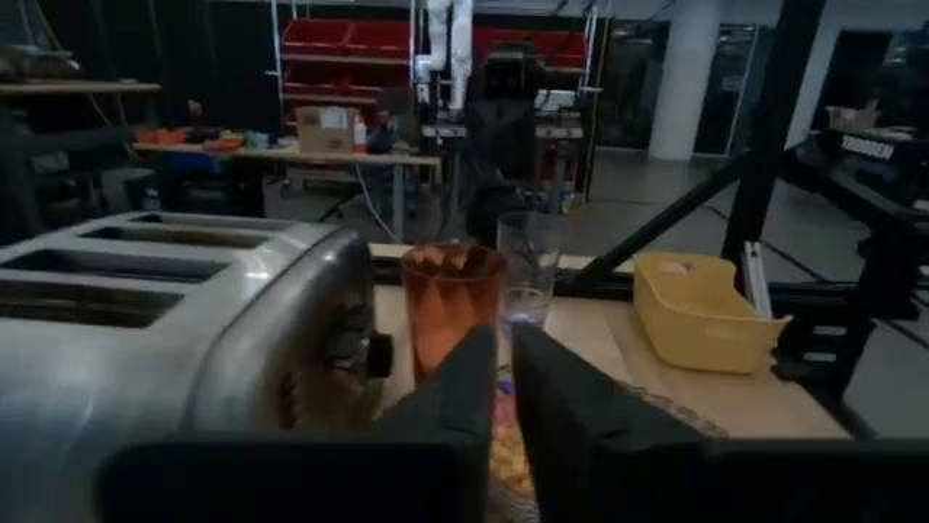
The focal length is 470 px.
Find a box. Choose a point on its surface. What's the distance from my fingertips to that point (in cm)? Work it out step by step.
Where the fingertips would meet: pixel (510, 348), depth ~ 11.0 cm
Box: pixel (324, 122), depth ~ 287.6 cm
Ahead = object depth - fingertip depth = 287.6 - 11.0 = 276.6 cm
Right of the fingertips ~ -88.6 cm
Down from the fingertips ~ -89.9 cm
Total distance = sqrt(ahead**2 + right**2 + down**2) = sqrt(276.6**2 + (-88.6)**2 + (-89.9)**2) = 304.0 cm
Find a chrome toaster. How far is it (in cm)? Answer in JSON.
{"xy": [189, 318], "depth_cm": 24.5}
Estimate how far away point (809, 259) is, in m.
3.444
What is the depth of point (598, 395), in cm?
7.0
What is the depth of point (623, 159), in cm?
554.2
